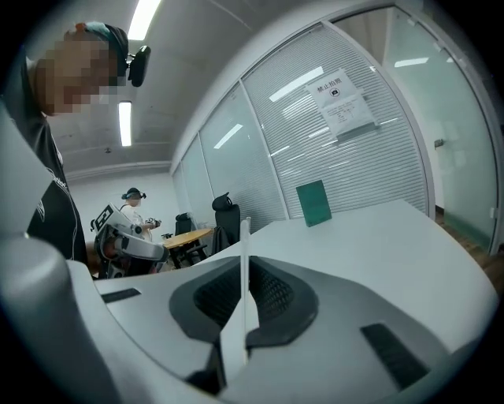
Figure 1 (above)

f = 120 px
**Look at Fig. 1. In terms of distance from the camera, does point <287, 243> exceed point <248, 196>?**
No

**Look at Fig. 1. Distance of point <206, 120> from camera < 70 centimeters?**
No

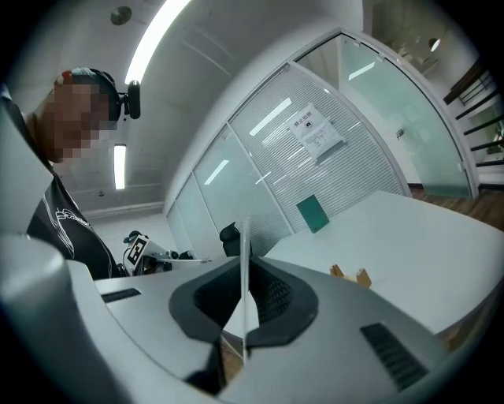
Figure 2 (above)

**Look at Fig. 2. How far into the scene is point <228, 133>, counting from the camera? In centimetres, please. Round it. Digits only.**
153

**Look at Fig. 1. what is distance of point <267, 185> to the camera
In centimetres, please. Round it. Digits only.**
114

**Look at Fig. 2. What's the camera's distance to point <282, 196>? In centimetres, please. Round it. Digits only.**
121

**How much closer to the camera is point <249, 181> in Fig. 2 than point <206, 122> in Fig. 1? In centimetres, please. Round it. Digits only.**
25

